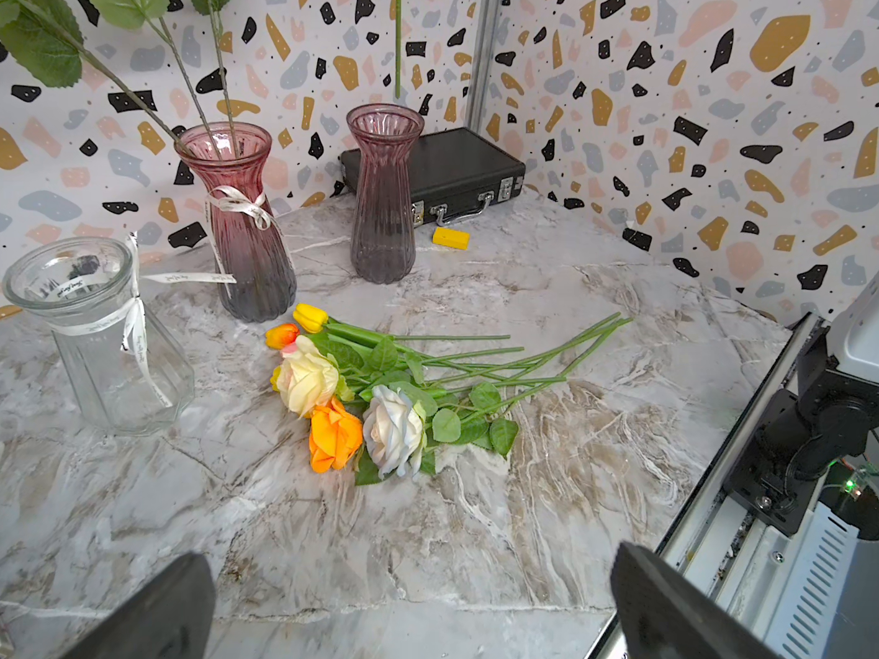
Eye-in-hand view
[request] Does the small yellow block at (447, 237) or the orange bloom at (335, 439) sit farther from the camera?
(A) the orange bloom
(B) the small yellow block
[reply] (B) the small yellow block
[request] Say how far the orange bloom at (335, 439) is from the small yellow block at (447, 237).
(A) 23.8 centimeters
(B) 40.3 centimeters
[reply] (B) 40.3 centimeters
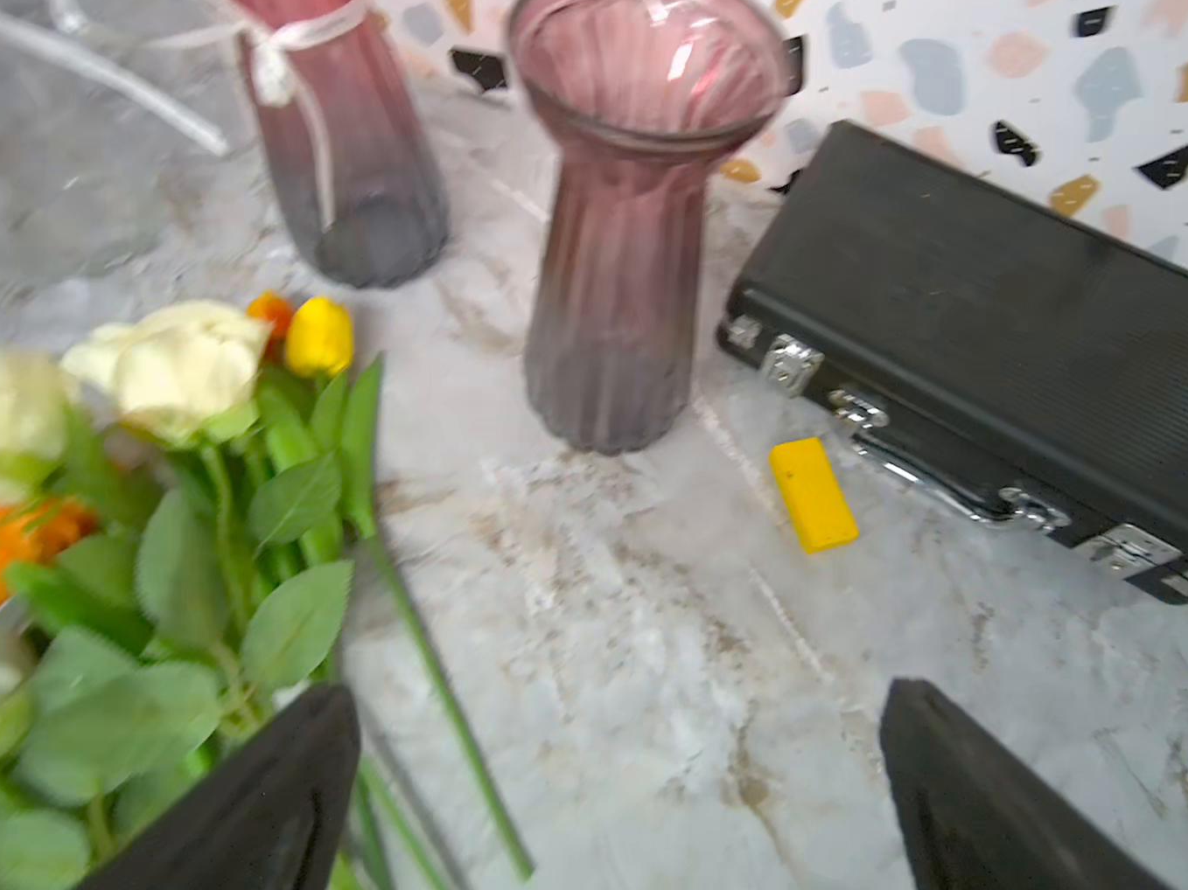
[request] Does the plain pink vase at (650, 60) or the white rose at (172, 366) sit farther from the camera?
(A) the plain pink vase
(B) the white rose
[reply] (B) the white rose
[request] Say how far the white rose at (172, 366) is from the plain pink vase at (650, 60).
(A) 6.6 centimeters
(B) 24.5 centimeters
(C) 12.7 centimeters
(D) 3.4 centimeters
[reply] (B) 24.5 centimeters
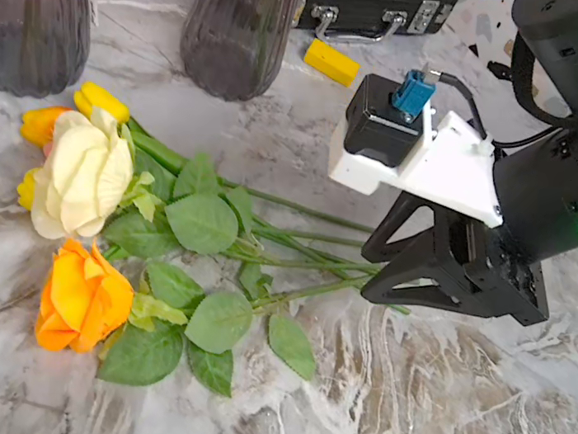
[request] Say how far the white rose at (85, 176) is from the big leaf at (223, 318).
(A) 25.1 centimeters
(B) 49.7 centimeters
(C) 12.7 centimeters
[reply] (C) 12.7 centimeters
